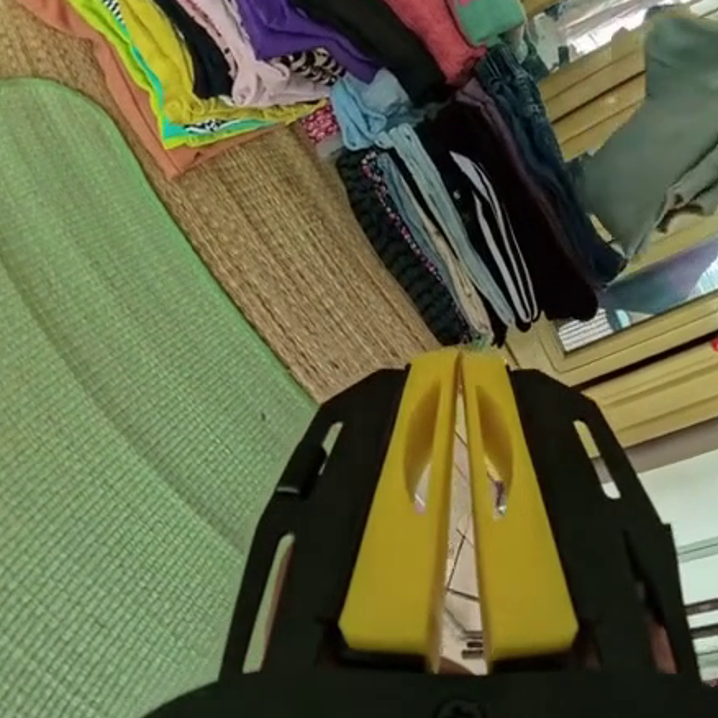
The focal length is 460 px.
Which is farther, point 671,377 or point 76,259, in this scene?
point 671,377

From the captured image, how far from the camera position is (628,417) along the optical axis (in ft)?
5.002

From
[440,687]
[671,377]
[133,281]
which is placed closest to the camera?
[440,687]

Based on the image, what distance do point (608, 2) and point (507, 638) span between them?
4.725 feet

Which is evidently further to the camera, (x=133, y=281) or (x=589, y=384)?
(x=589, y=384)

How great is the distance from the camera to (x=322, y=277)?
779 mm

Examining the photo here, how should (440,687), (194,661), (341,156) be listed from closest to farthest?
(440,687) < (194,661) < (341,156)

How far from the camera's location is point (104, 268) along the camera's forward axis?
51.0 cm

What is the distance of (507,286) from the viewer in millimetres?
871

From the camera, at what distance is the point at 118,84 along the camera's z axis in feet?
1.789

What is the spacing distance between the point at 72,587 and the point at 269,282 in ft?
1.561

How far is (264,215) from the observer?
0.729 m

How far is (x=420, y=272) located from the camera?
0.902 meters

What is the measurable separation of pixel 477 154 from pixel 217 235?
47.5 cm

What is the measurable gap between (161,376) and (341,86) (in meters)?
0.624

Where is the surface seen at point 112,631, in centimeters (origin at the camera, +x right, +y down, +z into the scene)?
(-25.5, 25.7, 37.9)

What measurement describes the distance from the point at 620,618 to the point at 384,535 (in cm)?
4.1

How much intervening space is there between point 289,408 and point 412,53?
2.082ft

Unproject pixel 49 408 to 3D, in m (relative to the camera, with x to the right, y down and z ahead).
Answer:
(-0.316, 0.047, 0.419)

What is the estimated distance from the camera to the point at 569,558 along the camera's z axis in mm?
65

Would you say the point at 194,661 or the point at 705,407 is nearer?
the point at 194,661

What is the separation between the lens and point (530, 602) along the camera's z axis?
0.202ft

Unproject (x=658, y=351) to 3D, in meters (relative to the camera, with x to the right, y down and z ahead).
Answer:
(0.975, -0.030, 1.302)
